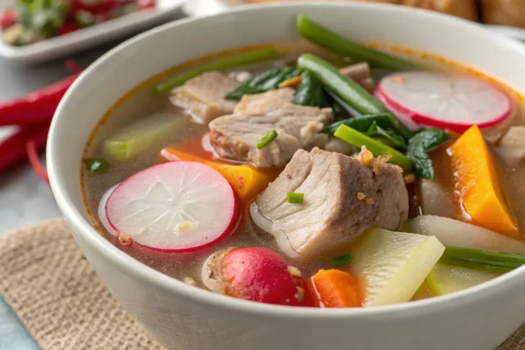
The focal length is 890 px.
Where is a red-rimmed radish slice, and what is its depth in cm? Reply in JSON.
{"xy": [443, 101], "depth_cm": 31.3}
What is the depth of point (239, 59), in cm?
34.3
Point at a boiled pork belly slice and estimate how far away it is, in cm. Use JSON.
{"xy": [330, 200], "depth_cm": 25.5}
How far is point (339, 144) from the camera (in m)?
0.29
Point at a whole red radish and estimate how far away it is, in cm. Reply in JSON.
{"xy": [256, 277], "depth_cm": 23.6}
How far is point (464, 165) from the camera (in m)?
0.28
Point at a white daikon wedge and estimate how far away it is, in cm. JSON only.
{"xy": [394, 264], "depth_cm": 23.9}
